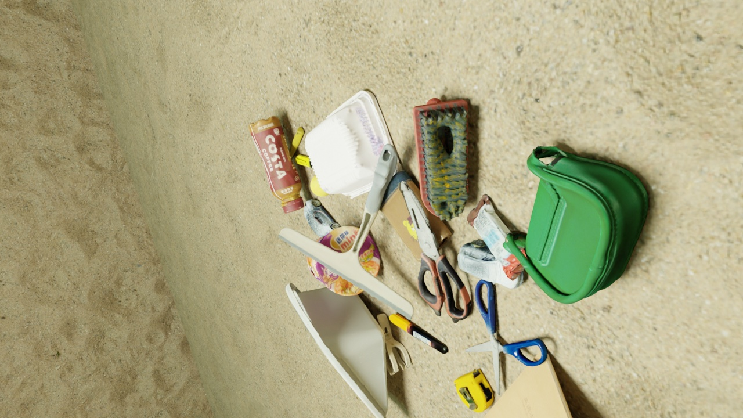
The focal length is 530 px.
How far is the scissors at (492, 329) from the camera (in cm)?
68.8
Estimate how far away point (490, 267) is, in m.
0.629
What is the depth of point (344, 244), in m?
0.848
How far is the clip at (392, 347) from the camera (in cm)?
92.2
